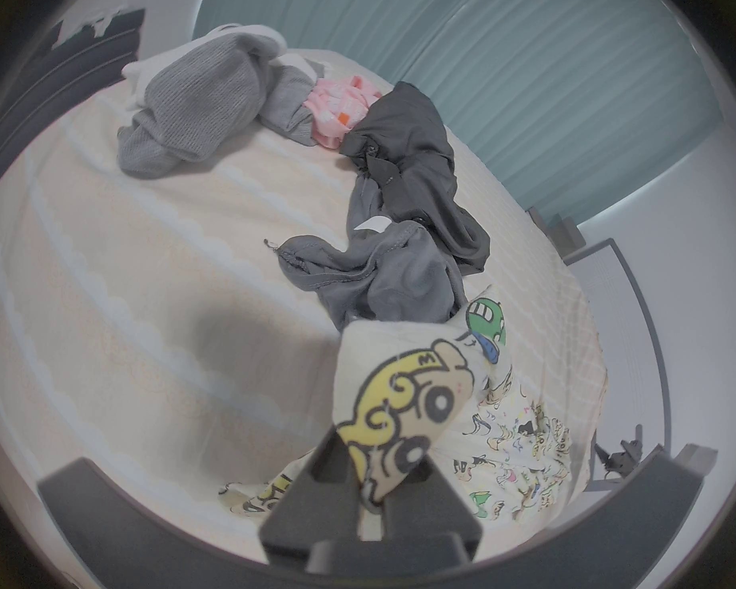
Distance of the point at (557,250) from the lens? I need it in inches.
48.4in or so.

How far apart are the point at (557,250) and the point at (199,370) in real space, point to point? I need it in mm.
Somewhere around 1971mm.

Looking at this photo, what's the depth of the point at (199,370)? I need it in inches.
4.0in, roughly.

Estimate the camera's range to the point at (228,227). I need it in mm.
143mm, roughly.

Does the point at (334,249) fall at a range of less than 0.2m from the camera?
Yes

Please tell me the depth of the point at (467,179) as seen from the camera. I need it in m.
Close to 0.542m.

